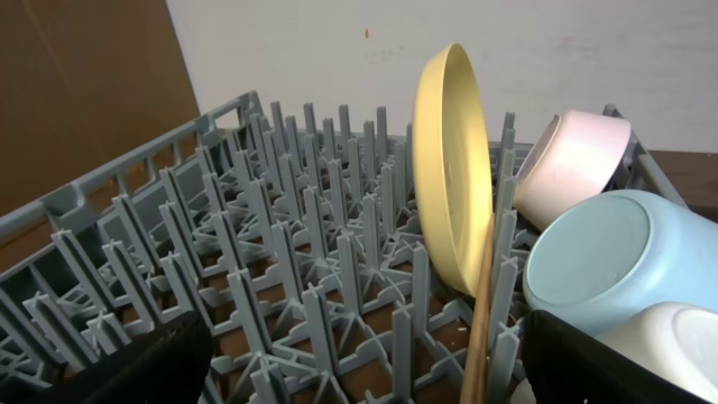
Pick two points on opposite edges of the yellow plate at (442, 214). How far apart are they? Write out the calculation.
Real size ≈ 15.7 cm
Edges: (443, 51), (461, 291)
Size in pixels = √((461 - 443)² + (291 - 51)²) = 241 px
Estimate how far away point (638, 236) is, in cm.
19.9
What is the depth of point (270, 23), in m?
0.593
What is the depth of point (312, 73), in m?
0.620
